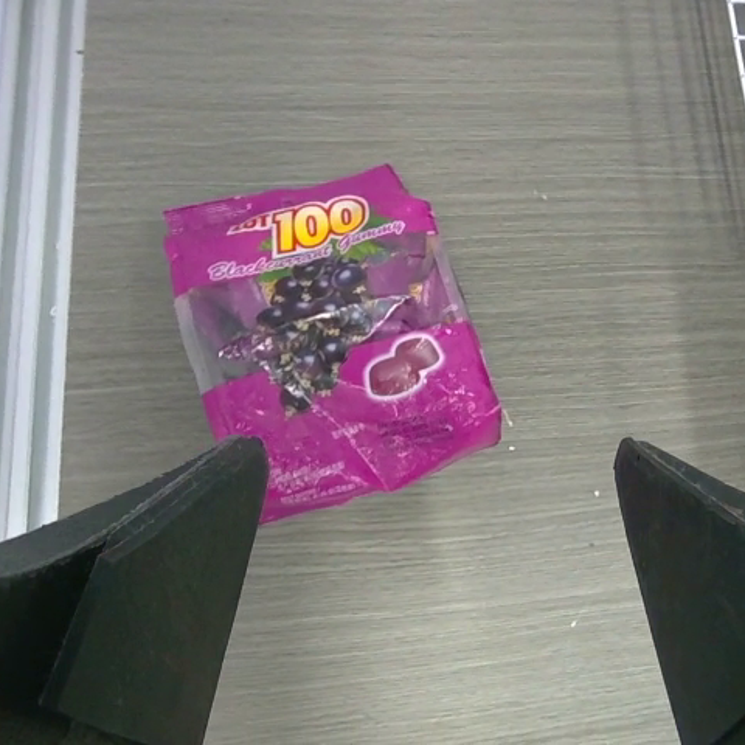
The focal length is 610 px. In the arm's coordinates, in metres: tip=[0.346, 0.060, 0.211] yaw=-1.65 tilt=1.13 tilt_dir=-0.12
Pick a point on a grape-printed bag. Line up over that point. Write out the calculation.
Grape-printed bag: pixel (332, 345)
Going straight down, the gripper lands at: (405, 497)
Error right in the picture ≈ -0.037 m
Error up in the picture ≈ 0.062 m
Picture right, in the arm's axes = (cos(yaw), sin(yaw)) = (cos(-1.65), sin(-1.65)) = (-0.079, -0.997)
Picture up, in the arm's axes = (-sin(yaw), cos(yaw)) = (0.997, -0.079)
Move = error right × picture right + error up × picture up = -0.037 × (-0.079, -0.997) + 0.062 × (0.997, -0.079) = (0.065, 0.032) m
Target = tip + move = (0.346, 0.060) + (0.065, 0.032) = (0.411, 0.092) m
Length of the move = √(0.065² + 0.032²) = 0.072 m
Lined up before moving (within 0.02 m)? 0.072 ≥ 0.02, so no
